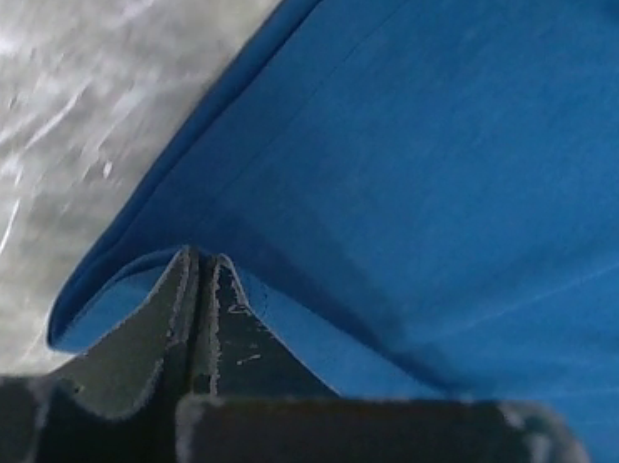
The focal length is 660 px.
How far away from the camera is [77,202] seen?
19.0 cm

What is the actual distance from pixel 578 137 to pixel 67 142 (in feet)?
0.593

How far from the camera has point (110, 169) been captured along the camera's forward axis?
0.188m

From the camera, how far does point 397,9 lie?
7.50 inches

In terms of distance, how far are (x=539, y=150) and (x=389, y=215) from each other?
2.37 inches

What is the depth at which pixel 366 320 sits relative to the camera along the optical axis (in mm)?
273

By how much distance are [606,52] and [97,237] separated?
178 mm

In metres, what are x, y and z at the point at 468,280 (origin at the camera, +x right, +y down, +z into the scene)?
(0.064, 0.020, 0.279)

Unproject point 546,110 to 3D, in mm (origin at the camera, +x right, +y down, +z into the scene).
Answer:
(82, -43, 236)

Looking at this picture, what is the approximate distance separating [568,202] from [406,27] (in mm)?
115

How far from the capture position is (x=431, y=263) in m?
0.265

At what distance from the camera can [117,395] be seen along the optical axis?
0.071 meters

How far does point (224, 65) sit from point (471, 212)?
12.0 centimetres

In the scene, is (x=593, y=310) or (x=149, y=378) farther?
(x=593, y=310)

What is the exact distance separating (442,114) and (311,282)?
0.255 ft

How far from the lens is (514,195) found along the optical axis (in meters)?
0.258

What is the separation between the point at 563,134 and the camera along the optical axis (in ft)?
0.805

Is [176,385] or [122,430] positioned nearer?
[122,430]

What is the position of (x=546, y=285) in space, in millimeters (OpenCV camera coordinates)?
(101, 23, 297)

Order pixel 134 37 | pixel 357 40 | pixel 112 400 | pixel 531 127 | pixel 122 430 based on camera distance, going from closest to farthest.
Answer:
pixel 122 430
pixel 112 400
pixel 134 37
pixel 357 40
pixel 531 127

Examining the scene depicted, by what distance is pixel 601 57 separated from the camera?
227mm

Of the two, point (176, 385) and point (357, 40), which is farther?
point (357, 40)

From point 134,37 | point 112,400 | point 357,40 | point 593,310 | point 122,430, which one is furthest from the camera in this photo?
point 593,310
